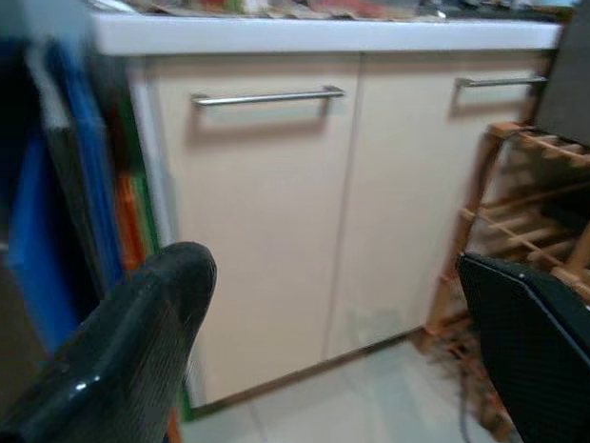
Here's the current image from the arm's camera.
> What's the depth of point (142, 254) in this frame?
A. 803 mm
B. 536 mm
B.
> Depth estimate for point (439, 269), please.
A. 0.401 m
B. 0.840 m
B.
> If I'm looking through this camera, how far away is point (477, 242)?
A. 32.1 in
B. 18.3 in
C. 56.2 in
A.
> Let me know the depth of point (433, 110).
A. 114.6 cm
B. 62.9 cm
B.
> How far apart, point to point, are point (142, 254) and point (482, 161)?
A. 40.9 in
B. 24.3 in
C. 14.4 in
B.
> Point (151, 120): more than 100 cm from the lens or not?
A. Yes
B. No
B.
